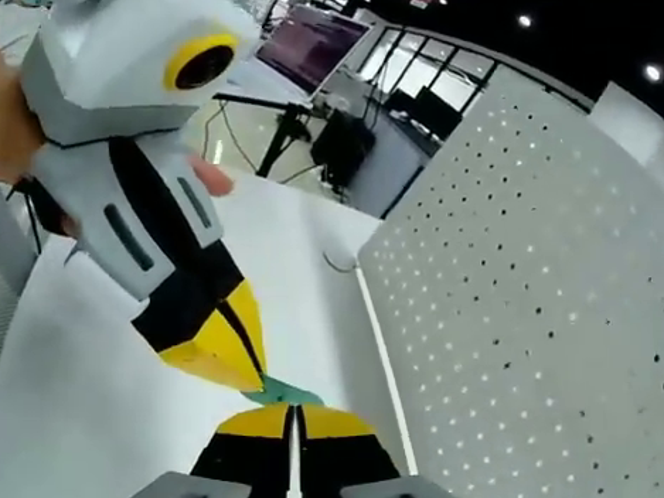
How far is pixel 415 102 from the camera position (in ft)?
8.025

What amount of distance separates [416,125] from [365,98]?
1.895 feet

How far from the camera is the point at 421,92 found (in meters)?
2.389

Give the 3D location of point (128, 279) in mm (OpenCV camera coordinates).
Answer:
(-63, 9, 77)

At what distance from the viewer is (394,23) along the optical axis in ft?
16.099

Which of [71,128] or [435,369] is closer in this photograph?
[71,128]

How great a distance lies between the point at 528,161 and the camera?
251 millimetres

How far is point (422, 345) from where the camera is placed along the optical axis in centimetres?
32.2

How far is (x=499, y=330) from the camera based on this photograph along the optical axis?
0.246 meters

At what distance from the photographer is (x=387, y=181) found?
7.177ft

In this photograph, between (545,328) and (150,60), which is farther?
(545,328)

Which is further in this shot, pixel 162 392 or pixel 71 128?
pixel 162 392

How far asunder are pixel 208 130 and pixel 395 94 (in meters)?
1.738

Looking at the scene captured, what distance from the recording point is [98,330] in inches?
7.85

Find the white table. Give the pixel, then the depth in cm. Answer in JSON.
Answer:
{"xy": [106, 396], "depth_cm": 16.7}

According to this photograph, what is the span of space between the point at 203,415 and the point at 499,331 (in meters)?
0.278

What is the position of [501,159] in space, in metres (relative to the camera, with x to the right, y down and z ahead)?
(0.190, -0.100, 0.282)

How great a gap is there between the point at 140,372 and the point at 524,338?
338mm
